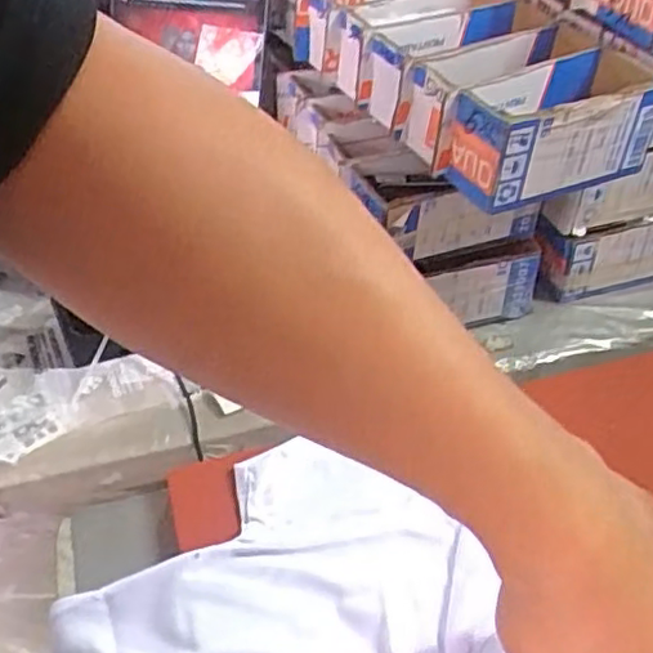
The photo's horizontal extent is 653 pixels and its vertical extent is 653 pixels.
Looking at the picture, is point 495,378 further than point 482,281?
No

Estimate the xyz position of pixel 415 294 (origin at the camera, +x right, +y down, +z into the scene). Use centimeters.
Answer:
(2.7, -1.0, 23.4)

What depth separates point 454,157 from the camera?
1.907 ft

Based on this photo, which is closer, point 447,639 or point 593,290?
point 447,639

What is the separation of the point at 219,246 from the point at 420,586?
0.774ft

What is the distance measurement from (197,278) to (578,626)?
0.159 meters

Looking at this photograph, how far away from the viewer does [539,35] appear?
0.643 m

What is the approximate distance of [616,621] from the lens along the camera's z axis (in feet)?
0.784

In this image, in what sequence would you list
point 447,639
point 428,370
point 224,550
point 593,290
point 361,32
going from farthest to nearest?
point 593,290 > point 361,32 > point 224,550 > point 447,639 > point 428,370

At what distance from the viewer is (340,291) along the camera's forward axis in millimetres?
218

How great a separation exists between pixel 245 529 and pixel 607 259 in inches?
18.87

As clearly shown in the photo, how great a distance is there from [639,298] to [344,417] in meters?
0.619

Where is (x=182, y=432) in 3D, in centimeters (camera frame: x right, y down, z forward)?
(-11.9, 8.7, 63.1)

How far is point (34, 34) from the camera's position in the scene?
0.192 metres

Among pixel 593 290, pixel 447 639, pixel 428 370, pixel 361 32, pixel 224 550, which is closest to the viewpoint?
pixel 428 370

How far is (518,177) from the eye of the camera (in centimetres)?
55.6

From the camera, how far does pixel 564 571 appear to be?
23.3 cm

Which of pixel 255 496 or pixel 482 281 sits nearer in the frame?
pixel 255 496

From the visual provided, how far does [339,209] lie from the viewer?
0.226m

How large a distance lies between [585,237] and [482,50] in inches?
7.74

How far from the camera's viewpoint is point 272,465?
432 millimetres

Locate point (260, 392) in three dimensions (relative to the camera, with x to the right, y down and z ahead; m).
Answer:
(-0.020, 0.020, 0.236)

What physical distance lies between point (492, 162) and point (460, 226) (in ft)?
0.332
